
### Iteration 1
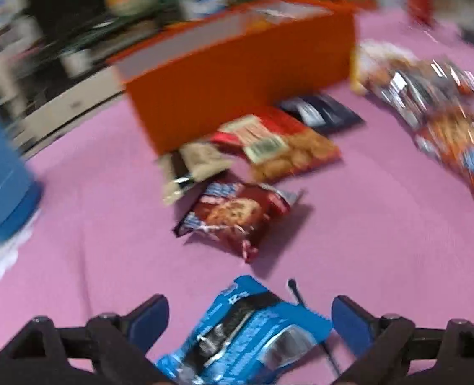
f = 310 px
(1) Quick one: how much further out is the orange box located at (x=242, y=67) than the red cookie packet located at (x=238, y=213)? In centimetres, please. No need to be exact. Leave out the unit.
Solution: 8
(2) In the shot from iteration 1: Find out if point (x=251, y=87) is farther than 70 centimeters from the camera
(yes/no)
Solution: No
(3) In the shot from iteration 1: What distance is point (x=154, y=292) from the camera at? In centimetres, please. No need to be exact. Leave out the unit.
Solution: 22

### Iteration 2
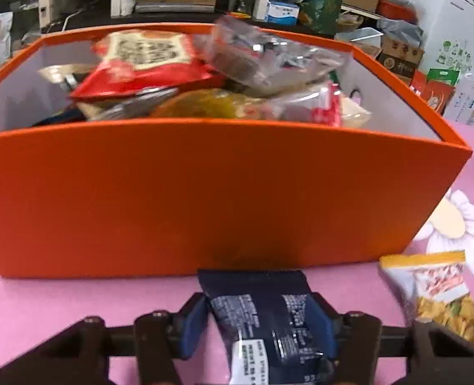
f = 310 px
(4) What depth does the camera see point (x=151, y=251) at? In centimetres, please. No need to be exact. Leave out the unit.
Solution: 15
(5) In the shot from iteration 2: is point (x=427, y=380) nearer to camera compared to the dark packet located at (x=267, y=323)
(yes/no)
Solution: Yes
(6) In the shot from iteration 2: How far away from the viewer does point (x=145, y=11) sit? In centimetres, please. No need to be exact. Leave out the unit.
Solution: 118

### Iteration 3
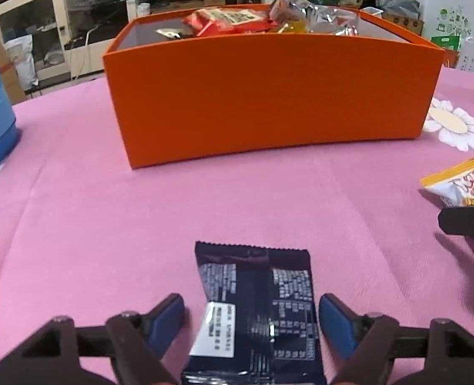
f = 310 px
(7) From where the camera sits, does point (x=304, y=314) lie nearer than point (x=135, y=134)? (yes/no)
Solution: Yes
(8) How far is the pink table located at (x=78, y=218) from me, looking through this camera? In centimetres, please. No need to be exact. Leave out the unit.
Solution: 21
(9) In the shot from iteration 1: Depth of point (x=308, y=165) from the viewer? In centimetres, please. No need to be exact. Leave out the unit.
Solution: 26
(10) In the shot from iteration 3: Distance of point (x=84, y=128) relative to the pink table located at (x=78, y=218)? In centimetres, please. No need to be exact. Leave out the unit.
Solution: 15
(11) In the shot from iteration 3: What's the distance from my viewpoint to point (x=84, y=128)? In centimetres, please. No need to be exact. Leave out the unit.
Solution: 32
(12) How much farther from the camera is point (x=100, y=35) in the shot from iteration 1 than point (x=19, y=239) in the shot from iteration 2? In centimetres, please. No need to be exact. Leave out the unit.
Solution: 120
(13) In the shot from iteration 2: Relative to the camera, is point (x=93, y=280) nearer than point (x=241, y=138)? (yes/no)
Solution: No
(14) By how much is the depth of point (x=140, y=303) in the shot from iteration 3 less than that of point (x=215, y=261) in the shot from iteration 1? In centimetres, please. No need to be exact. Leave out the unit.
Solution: 6
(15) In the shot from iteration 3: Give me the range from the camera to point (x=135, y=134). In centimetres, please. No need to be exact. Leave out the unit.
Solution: 23
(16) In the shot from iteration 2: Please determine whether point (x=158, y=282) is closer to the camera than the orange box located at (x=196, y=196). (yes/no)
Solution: No
